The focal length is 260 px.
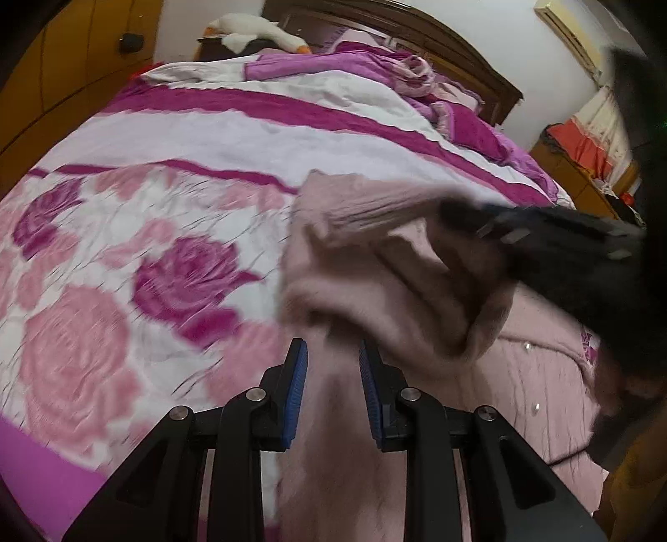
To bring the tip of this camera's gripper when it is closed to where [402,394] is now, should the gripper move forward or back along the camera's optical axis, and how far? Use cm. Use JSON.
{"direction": "back", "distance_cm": 5.5}

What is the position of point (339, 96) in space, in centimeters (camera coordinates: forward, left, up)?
(48.4, -1.3, 42.2)

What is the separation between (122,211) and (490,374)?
1.165 feet

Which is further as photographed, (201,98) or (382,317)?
(201,98)

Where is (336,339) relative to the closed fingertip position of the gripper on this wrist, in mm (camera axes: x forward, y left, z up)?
(29, -2, -3)

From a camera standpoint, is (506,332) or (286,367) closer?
(286,367)

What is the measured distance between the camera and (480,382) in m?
0.17

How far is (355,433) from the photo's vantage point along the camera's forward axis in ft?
0.42

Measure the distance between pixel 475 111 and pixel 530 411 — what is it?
2052 mm

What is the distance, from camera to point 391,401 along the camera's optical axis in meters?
0.07

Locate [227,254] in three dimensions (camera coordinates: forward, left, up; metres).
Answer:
(0.177, 0.078, 0.019)

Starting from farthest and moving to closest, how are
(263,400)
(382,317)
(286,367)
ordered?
(382,317)
(286,367)
(263,400)

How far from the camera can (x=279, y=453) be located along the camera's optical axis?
109 millimetres

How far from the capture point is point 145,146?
22.0 centimetres

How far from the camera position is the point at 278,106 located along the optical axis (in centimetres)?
39.0

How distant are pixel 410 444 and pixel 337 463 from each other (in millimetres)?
80

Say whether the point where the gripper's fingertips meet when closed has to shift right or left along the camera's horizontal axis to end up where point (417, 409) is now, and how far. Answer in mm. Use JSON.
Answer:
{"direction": "right", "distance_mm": 26}

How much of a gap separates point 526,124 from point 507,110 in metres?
0.29

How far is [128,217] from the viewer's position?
0.17 m

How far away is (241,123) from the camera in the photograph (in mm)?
307

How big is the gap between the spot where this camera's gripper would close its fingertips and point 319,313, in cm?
3.3

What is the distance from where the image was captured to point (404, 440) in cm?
6.3

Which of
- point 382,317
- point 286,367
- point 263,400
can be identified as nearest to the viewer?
point 263,400

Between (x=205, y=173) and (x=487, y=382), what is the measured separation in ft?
1.06

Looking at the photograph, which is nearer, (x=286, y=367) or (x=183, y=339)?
(x=286, y=367)

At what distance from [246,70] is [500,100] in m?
2.06

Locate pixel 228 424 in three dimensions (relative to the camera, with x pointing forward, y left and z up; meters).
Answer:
(0.061, 0.030, -0.042)
